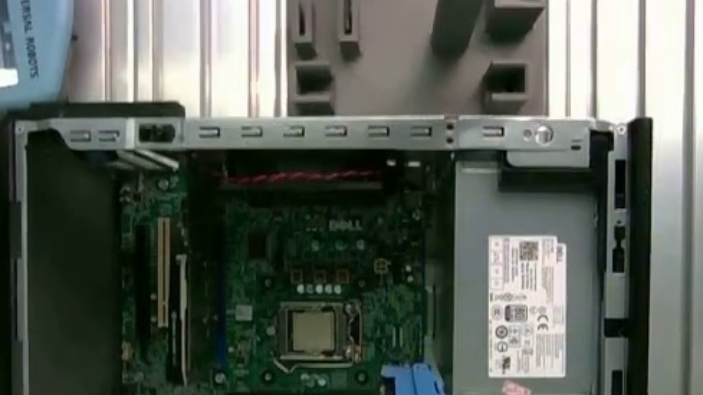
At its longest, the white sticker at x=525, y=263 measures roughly 3.0 inches.
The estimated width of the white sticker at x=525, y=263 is 1.7 inches.
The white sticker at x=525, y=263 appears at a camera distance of 12.2 inches.
